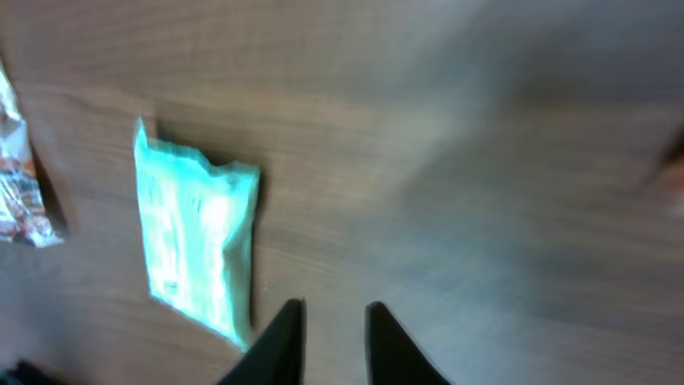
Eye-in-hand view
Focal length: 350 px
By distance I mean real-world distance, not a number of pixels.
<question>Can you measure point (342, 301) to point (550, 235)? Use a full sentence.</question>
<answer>The Euclidean distance from point (342, 301) to point (550, 235) measures 4.1 in.</answer>
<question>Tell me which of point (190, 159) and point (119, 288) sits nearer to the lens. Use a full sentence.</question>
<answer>In the depth comparison of point (190, 159) and point (119, 288), the closer one is point (190, 159).</answer>
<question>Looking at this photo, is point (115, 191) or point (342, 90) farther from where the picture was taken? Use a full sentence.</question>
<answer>Comparing point (115, 191) with point (342, 90), the object at greater depth is point (115, 191).</answer>
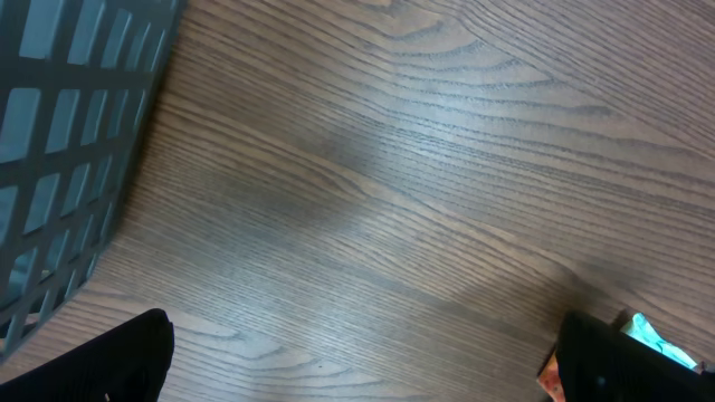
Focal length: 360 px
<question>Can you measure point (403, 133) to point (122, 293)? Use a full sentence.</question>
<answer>The Euclidean distance from point (403, 133) to point (122, 293) measures 10.0 in.</answer>
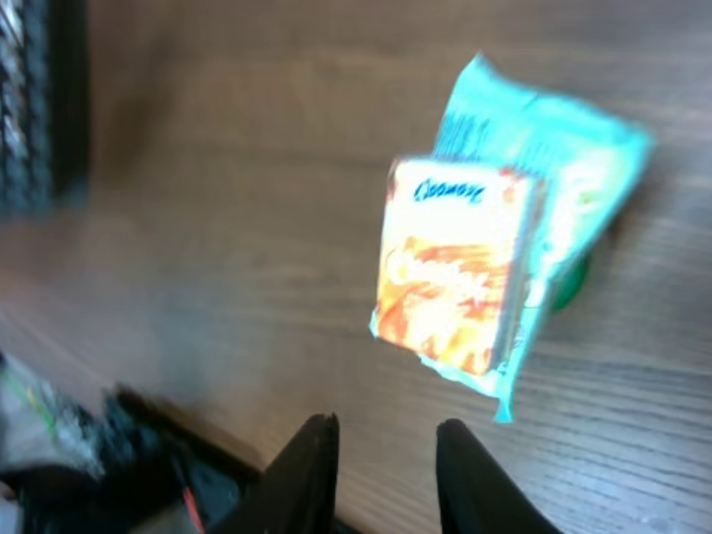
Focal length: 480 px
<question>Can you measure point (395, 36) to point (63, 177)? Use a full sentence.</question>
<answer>The Euclidean distance from point (395, 36) to point (63, 177) measures 16.5 in.</answer>
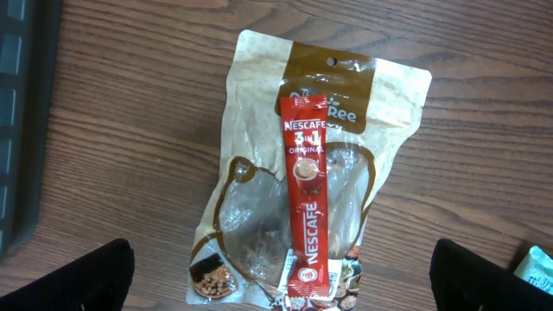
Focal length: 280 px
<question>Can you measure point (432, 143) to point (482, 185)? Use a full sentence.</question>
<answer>The Euclidean distance from point (432, 143) to point (482, 185) measures 2.3 in.</answer>
